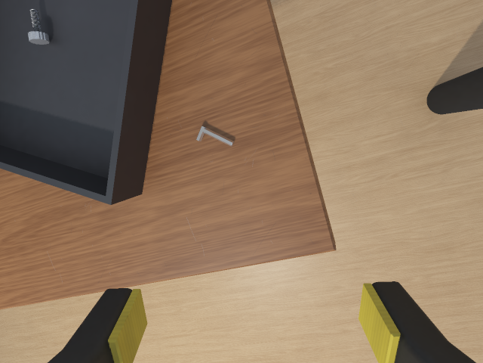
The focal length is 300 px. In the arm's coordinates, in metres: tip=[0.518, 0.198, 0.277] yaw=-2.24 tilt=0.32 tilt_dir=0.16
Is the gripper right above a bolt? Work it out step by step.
Bolt: pixel (38, 32)
Where the gripper would land: (298, 187)
Error right in the image ~ -0.274 m
Error up in the image ~ 0.169 m
Image right, in the arm's axes = (cos(yaw), sin(yaw)) = (cos(-2.24), sin(-2.24)) = (-0.620, -0.784)
Image up, in the arm's axes = (-sin(yaw), cos(yaw)) = (0.784, -0.620)
Move = error right * image right + error up * image up = -0.274 * (-0.620, -0.784) + 0.169 * (0.784, -0.620) = (0.302, 0.110) m
New position = tip + move = (0.518, 0.198) + (0.302, 0.110) = (0.820, 0.308) m
Length of the move = sqrt(0.302**2 + 0.110**2) = 0.321 m
Lined up (within 0.02 m)? 0.321 >= 0.02, so no
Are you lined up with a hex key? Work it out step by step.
Hex key: pixel (213, 134)
Where the gripper would land: (298, 187)
Error right in the image ~ -0.085 m
Error up in the image ~ 0.055 m
Image right, in the arm's axes = (cos(yaw), sin(yaw)) = (cos(-2.24), sin(-2.24)) = (-0.620, -0.784)
Image up, in the arm's axes = (-sin(yaw), cos(yaw)) = (0.784, -0.620)
Move = error right * image right + error up * image up = -0.085 * (-0.620, -0.784) + 0.055 * (0.784, -0.620) = (0.096, 0.033) m
New position = tip + move = (0.518, 0.198) + (0.096, 0.033) = (0.614, 0.231) m
Length of the move = sqrt(0.096**2 + 0.033**2) = 0.102 m
Lined up (within 0.02 m)? 0.102 >= 0.02, so no
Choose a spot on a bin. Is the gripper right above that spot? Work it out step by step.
Bin: pixel (81, 92)
Where the gripper would land: (298, 187)
Error right in the image ~ -0.241 m
Error up in the image ~ 0.108 m
Image right, in the arm's axes = (cos(yaw), sin(yaw)) = (cos(-2.24), sin(-2.24)) = (-0.620, -0.784)
Image up, in the arm's axes = (-sin(yaw), cos(yaw)) = (0.784, -0.620)
Move = error right * image right + error up * image up = -0.241 * (-0.620, -0.784) + 0.108 * (0.784, -0.620) = (0.234, 0.122) m
New position = tip + move = (0.518, 0.198) + (0.234, 0.122) = (0.752, 0.320) m
Length of the move = sqrt(0.234**2 + 0.122**2) = 0.264 m
Lined up (within 0.02 m)? 0.264 >= 0.02, so no
